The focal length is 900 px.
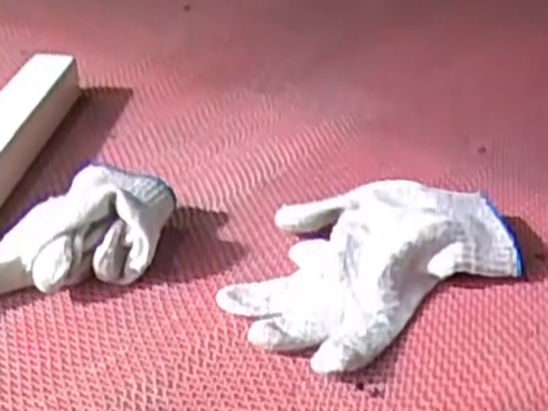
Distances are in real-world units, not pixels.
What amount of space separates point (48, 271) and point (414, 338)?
0.20 meters

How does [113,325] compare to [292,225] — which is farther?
[292,225]

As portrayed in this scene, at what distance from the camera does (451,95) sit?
96.0 centimetres

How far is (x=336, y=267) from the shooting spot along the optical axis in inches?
19.76

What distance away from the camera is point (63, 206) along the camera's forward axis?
51.5cm

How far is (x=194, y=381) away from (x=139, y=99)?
0.30 metres

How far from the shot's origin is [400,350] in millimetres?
477

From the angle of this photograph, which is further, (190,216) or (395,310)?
(190,216)

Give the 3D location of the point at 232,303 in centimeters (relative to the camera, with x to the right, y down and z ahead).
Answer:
(-2.3, 5.4, 49.8)

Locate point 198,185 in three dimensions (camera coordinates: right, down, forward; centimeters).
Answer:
(-5.0, -1.3, 60.2)

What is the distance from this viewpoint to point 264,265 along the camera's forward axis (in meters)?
0.54

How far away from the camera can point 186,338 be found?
48.6cm

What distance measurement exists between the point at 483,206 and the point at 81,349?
247mm

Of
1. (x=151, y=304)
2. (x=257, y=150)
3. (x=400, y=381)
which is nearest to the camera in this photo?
(x=400, y=381)

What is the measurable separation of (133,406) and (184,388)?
2.8 cm

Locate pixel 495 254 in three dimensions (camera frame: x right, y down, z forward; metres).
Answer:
(0.124, 0.028, 0.515)

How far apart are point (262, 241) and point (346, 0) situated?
0.985 feet

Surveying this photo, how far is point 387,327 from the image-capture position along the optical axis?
0.48 meters

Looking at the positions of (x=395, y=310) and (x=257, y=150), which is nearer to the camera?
(x=395, y=310)

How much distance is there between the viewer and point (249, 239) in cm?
55.8

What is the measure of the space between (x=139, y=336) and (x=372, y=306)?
0.13m

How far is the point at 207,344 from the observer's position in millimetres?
484

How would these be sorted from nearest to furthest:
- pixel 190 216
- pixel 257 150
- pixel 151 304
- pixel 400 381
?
pixel 400 381 < pixel 151 304 < pixel 190 216 < pixel 257 150
